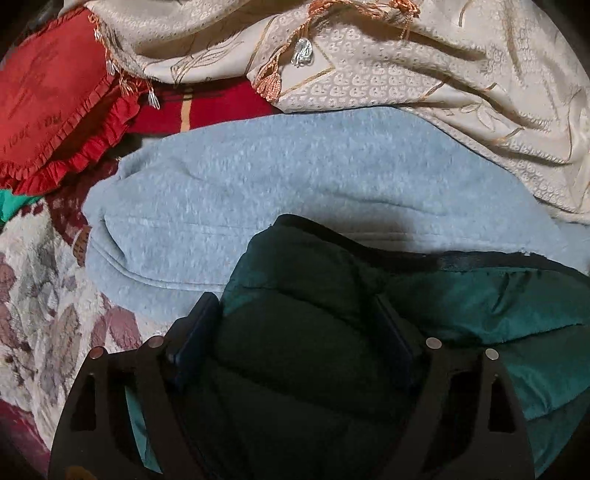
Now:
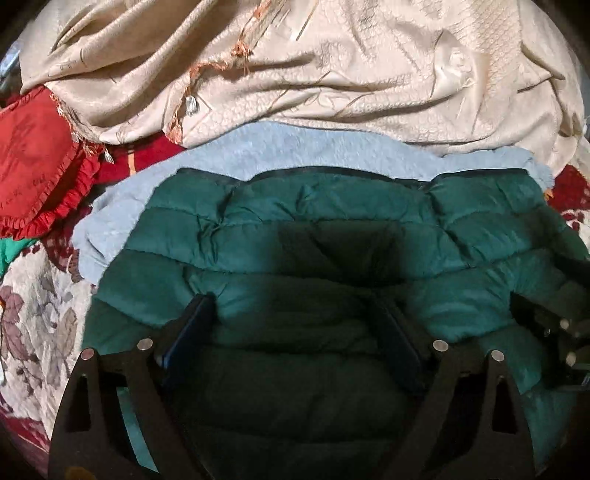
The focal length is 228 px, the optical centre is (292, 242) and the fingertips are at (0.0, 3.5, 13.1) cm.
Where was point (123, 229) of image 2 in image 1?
[162, 221]
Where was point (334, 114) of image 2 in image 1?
[492, 140]
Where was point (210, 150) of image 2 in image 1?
[321, 125]
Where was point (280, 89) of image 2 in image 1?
[435, 77]
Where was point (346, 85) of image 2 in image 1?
[507, 109]
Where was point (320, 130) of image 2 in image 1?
[474, 154]
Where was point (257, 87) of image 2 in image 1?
[409, 62]
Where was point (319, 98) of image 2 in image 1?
[479, 110]
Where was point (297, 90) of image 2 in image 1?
[455, 89]
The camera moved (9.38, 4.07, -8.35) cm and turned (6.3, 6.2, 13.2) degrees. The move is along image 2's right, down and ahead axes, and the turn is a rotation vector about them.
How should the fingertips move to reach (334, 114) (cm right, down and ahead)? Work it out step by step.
Same point in image 1: (492, 140)
Lens distortion: too large to triangulate
Estimated depth ≈ 24.8 cm
Right of the camera ≈ 5.3 cm
Down from the camera ≈ -15.9 cm
From the fingertips = (right, down, depth) − fingertips = (5.3, -15.9, 24.8) − (0.0, 3.5, 13.1) = (5.3, -19.4, 11.7) cm
Between the fingers? no
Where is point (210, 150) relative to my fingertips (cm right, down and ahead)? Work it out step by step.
Same point in image 1: (321, 125)
Lens distortion: too large to triangulate
Estimated depth ≈ 26.3 cm
Right of the camera ≈ -10.6 cm
Down from the camera ≈ -11.9 cm
From the fingertips = (right, down, depth) − fingertips = (-10.6, -11.9, 26.3) − (0.0, 3.5, 13.1) = (-10.6, -15.4, 13.2) cm
Between the fingers? no
